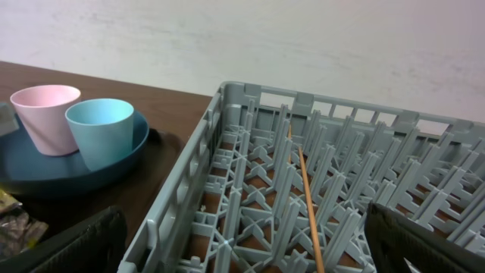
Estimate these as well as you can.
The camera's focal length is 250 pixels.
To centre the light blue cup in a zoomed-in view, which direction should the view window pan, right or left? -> left
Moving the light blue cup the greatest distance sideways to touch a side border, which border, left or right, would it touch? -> right
